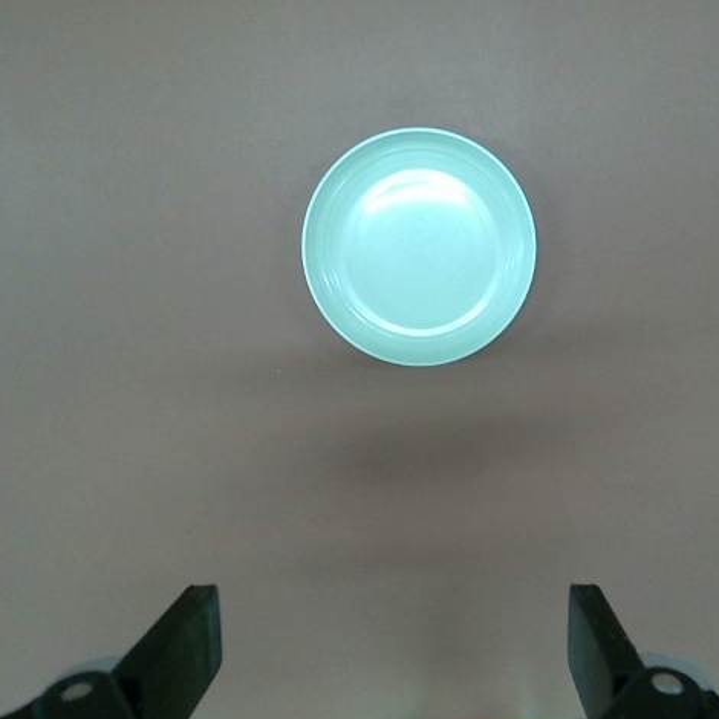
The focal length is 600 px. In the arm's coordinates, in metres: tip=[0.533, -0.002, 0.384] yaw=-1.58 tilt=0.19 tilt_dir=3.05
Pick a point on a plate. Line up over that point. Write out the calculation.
Plate: at (419, 237)
Going straight down, the gripper lands at: (427, 326)
Error right in the image ≈ -0.006 m
Error up in the image ≈ 0.077 m
Image right, in the arm's axes = (cos(yaw), sin(yaw)) = (cos(-1.58), sin(-1.58)) = (-0.009, -1.000)
Image up, in the arm's axes = (-sin(yaw), cos(yaw)) = (1.000, -0.009)
Move = error right × image right + error up × image up = -0.006 × (-0.009, -1.000) + 0.077 × (1.000, -0.009) = (0.077, 0.005) m
Goal = tip + move = (0.533, -0.002) + (0.077, 0.005) = (0.610, 0.003) m
Distance to move = √(0.077² + 0.005²) = 0.077 m
Lined up to begin with (within 0.02 m)? 0.077 ≥ 0.02, so no
